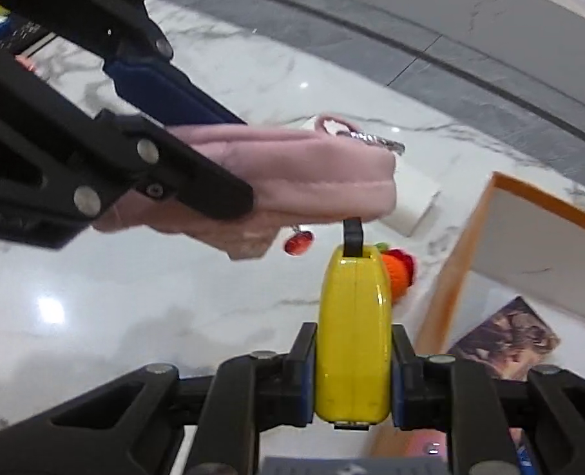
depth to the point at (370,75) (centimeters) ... 138.2
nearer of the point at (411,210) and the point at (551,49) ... point at (411,210)
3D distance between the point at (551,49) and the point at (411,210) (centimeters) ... 139.5
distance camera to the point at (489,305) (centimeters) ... 40.3
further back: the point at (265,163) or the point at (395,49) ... point at (395,49)
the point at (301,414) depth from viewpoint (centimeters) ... 9.7
